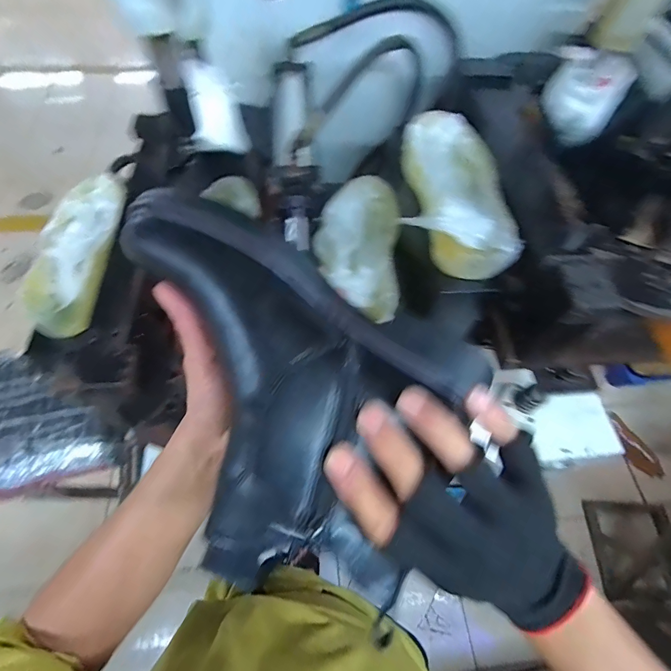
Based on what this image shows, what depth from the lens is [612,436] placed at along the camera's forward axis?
742mm

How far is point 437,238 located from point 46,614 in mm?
538

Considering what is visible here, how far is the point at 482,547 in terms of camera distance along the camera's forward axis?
0.195m

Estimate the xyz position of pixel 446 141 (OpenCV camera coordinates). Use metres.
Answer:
(0.171, -0.298, 0.590)

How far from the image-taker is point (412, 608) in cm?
125.8

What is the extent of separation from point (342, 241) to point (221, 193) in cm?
25.9

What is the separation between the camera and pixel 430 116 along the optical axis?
607mm

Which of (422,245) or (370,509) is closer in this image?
(370,509)

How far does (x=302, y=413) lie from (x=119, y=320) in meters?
0.362

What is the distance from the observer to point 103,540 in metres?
0.312

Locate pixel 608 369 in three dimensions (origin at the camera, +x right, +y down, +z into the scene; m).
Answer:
(1.186, 0.146, 1.666)

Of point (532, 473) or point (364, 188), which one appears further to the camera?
point (364, 188)

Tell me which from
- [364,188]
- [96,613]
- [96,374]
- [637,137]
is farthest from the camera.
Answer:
[364,188]

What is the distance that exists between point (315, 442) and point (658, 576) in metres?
1.527

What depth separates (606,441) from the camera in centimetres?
73.7

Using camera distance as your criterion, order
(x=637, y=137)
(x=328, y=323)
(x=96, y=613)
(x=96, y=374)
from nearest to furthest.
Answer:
(x=328, y=323), (x=96, y=613), (x=96, y=374), (x=637, y=137)

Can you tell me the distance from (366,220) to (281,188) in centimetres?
19.2

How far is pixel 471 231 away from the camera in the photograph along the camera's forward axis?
493 millimetres

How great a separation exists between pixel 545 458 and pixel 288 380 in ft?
2.385

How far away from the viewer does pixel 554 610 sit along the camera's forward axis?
0.732ft

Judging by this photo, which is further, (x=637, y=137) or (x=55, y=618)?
(x=637, y=137)

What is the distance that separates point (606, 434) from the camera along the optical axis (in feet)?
2.432

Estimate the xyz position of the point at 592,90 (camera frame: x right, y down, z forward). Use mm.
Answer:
(364, -347, 543)
